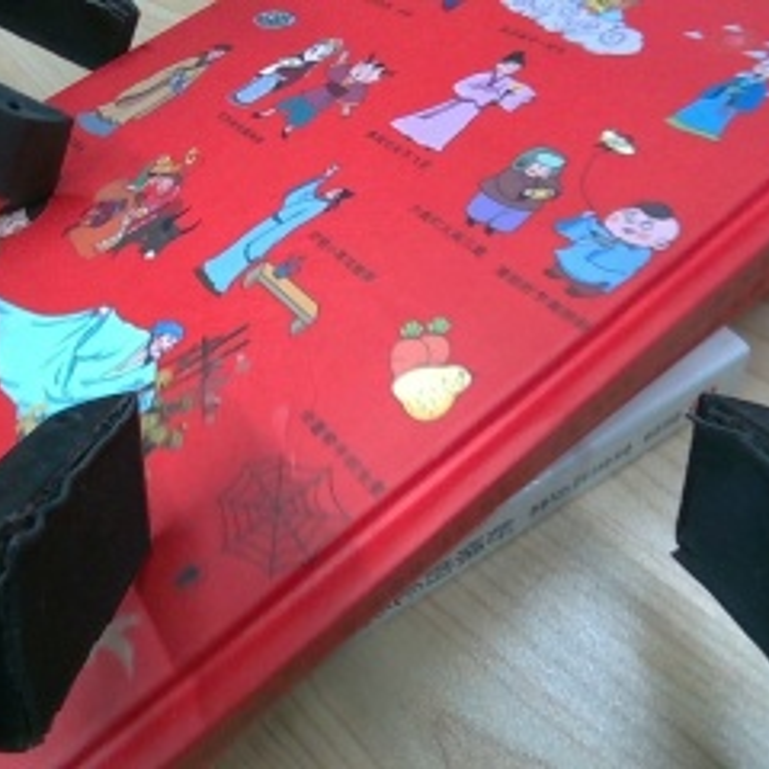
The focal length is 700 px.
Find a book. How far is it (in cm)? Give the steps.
Position in the image: (645, 424)
Endpoints: (381, 620), (745, 347)
Apparent size = √((745 - 381)² + (620 - 347)²) = 455 px
Actual size ≈ 8.2 cm
Depth = focal length · actual size / apparent size = 700 · 8.2 / 455 = 12.6 cm
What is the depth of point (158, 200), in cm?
15.3
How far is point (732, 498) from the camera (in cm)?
7.6
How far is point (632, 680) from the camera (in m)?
0.113
